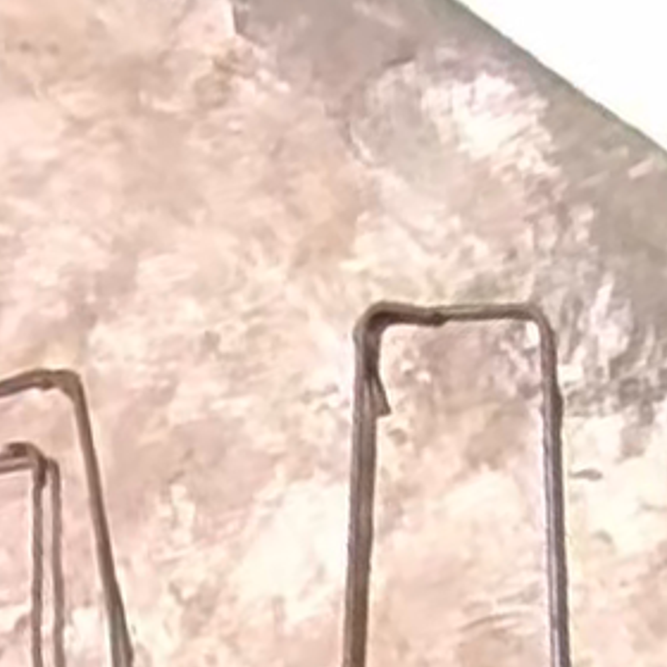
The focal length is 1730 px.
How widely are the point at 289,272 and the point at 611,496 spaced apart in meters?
0.190

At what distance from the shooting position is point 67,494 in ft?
2.617

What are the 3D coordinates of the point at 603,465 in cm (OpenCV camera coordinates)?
(11.9, 5.8, 76.4)

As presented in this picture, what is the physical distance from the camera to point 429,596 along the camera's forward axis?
29.41 inches

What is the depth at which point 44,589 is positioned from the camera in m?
0.778

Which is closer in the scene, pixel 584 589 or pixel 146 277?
pixel 584 589

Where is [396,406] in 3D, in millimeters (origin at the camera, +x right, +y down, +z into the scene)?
(29, 33, 788)

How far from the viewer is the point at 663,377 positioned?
77.3cm

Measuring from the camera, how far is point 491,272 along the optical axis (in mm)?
813

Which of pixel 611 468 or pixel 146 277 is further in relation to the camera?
pixel 146 277

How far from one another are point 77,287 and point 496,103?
0.226m

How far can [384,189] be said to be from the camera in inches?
33.03

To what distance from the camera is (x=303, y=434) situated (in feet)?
2.600

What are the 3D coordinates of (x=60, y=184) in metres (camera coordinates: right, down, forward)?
(-0.142, -0.077, 0.894)

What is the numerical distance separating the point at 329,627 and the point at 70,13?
1.246ft

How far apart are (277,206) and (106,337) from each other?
0.106m

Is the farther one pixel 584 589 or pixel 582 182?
pixel 582 182

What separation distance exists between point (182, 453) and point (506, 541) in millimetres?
157

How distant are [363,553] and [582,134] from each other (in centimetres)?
22.9

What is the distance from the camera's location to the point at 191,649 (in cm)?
75.3

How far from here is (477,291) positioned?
2.663 feet
